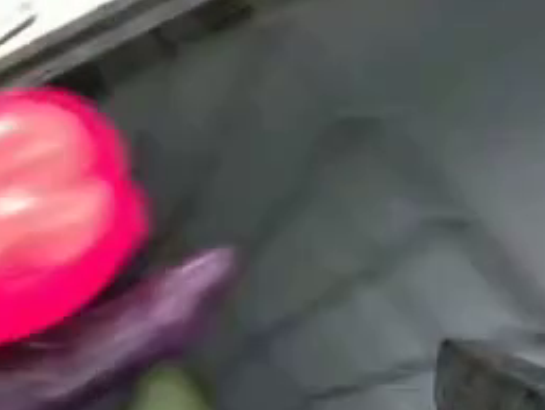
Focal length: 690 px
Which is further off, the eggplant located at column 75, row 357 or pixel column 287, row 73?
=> pixel column 287, row 73
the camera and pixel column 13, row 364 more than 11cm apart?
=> yes
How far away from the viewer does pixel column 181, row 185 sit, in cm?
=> 27.0
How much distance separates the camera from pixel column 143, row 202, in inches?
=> 10.5
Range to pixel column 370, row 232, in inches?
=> 10.8
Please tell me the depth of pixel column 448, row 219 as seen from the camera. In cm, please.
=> 27.8
